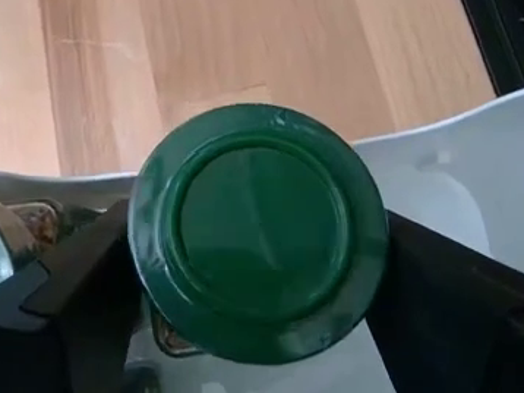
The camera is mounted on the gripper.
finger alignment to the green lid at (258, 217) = right by 1 mm, up by 17 mm
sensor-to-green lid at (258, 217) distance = 78 mm
